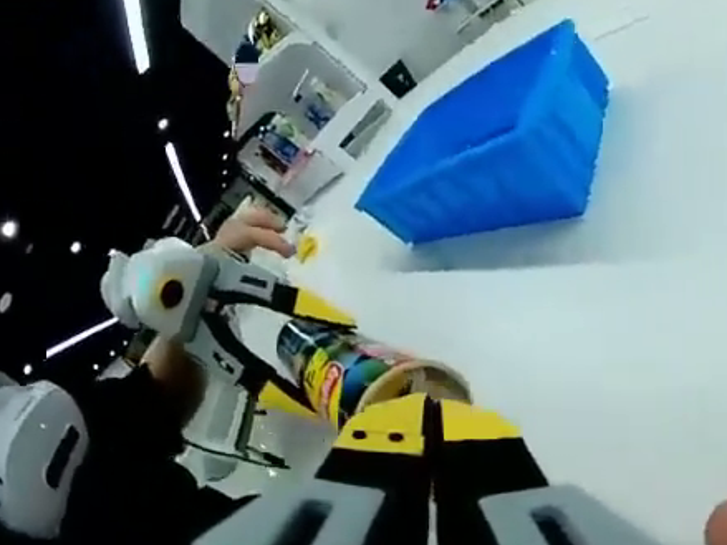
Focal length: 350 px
| pixel column 600, row 332 range from camera | 13.5 centimeters. |
| pixel column 505, row 350 z-depth | 18.2 centimeters. |
| depth of pixel column 370, row 48 | 266.7 centimeters. |
| pixel column 380, row 363 → pixel column 600, row 332 length | 10.8 centimeters. |
| pixel column 716, row 226 distance from viewpoint | 9.6 centimeters. |
| pixel column 611, row 25 depth from viewpoint | 26.5 centimeters. |
